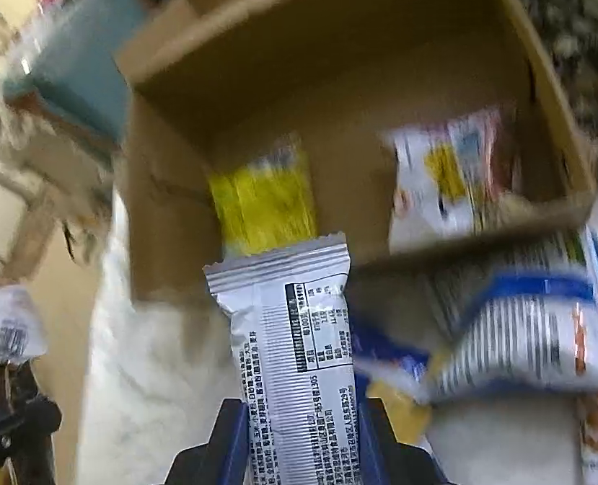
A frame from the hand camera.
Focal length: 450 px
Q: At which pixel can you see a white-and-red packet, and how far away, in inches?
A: (454, 174), 9.7 inches
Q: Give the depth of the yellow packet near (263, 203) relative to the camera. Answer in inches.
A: About 12.6 inches.
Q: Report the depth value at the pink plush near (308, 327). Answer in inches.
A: No pink plush visible.
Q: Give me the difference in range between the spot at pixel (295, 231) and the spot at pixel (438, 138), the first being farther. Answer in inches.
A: About 2.6 inches.
